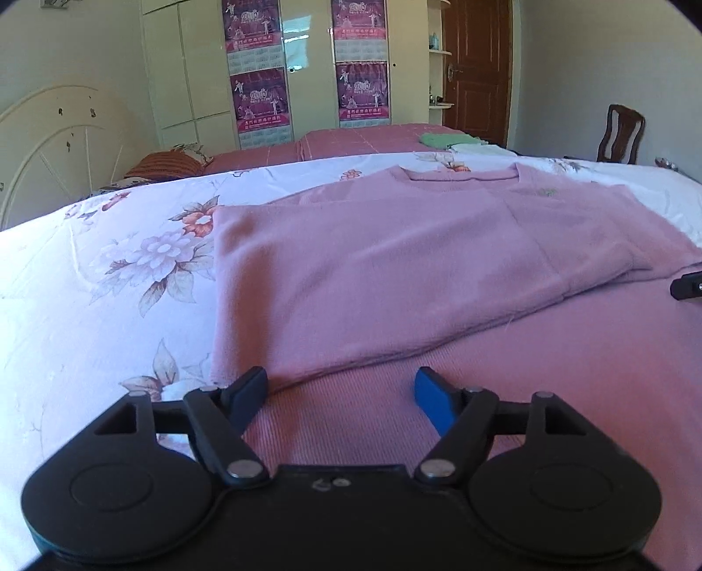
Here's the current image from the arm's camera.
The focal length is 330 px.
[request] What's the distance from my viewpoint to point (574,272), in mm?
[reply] 193 mm
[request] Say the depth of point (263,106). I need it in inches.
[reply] 76.1 in
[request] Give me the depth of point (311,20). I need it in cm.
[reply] 159.5 cm
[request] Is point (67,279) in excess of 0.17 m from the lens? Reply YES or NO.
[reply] YES
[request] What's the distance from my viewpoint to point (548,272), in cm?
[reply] 19.5 cm
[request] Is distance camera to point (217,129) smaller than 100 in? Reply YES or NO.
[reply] YES
